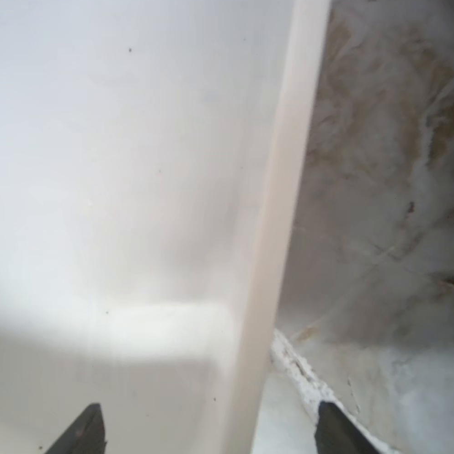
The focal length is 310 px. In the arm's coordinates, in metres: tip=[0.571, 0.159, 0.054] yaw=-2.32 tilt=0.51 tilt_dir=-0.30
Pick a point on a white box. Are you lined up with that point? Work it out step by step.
White box: at (40, 162)
Spot straight below the gripper: (232, 378)
Error right in the image ≈ -0.083 m
Error up in the image ≈ 0.083 m
Image right, in the arm's axes = (cos(yaw), sin(yaw)) = (cos(-2.32), sin(-2.32)) = (-0.681, -0.732)
Image up, in the arm's axes = (-sin(yaw), cos(yaw)) = (0.732, -0.681)
Move = error right * image right + error up * image up = -0.083 * (-0.681, -0.732) + 0.083 * (0.732, -0.681) = (0.117, 0.004) m
Goal = tip + move = (0.571, 0.159) + (0.117, 0.004) = (0.688, 0.163) m
Length of the move = sqrt(0.117^2 + 0.004^2) = 0.117 m
Lined up (within 0.02 m)? 0.117 >= 0.02, so no
